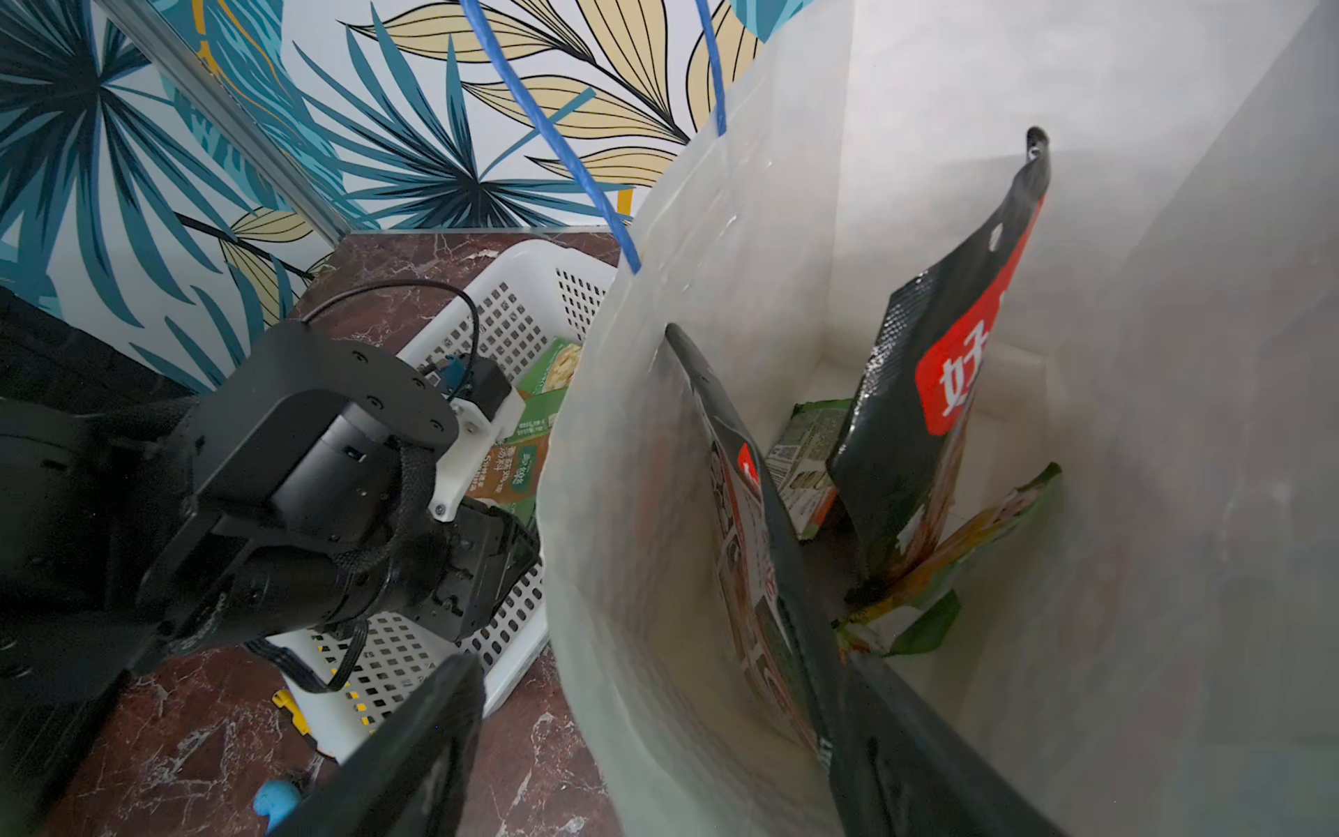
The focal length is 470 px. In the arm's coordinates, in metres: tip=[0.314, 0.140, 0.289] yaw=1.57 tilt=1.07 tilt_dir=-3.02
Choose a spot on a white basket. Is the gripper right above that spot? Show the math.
White basket: at (537, 294)
Going straight down, the gripper lands at: (747, 729)
Gap right in the picture ≈ -0.173 m
Gap up in the picture ≈ 0.344 m
Picture right, in the arm's axes = (cos(yaw), sin(yaw)) = (cos(1.57), sin(1.57)) = (0.001, 1.000)
Picture up, in the arm's axes = (-sin(yaw), cos(yaw)) = (-1.000, 0.001)
Move = gap right * picture right + gap up * picture up = -0.173 * (0.001, 1.000) + 0.344 * (-1.000, 0.001) = (-0.344, -0.173) m
Goal = tip + move = (0.314, 0.140) + (-0.344, -0.173) = (-0.030, -0.033) m
Distance to move = sqrt((-0.344)^2 + (-0.173)^2) = 0.385 m
Lined up (within 0.02 m)? 0.385 >= 0.02, so no
